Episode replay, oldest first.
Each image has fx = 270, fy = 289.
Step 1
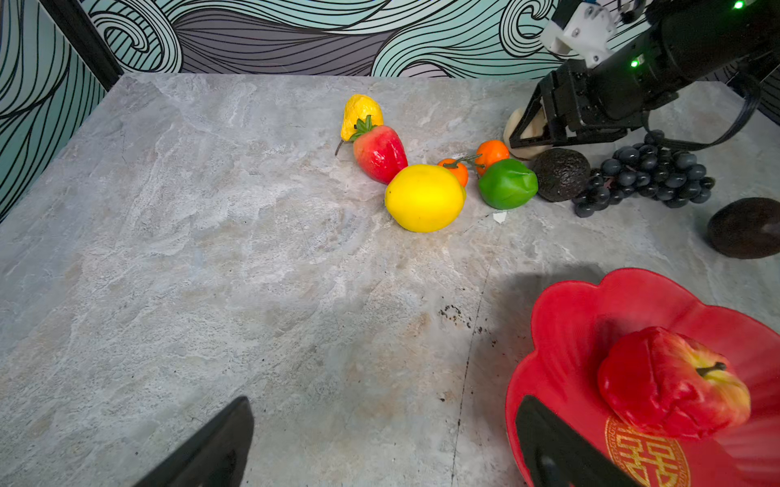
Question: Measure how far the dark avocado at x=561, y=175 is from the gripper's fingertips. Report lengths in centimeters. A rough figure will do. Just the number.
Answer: 32

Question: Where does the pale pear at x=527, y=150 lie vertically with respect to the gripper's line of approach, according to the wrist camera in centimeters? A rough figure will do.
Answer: up by 4

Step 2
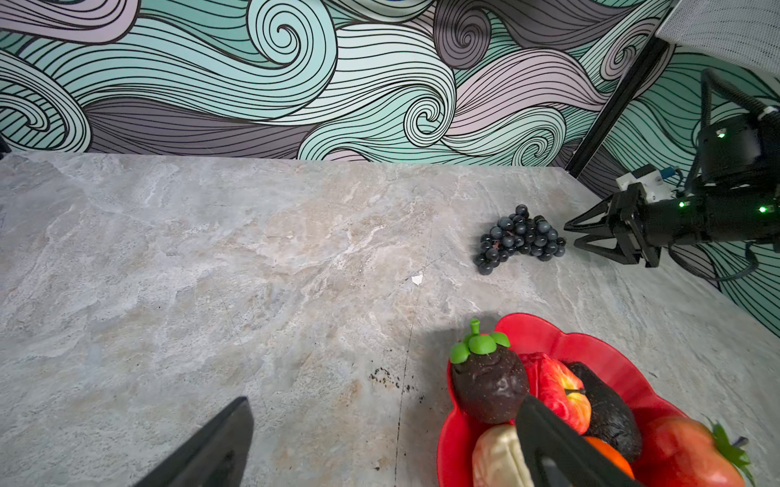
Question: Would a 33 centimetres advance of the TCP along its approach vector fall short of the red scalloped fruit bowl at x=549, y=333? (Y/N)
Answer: N

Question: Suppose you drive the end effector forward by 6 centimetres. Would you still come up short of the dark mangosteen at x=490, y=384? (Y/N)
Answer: Y

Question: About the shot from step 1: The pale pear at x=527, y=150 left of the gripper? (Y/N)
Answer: N

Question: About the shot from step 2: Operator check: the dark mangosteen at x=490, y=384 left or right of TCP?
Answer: right

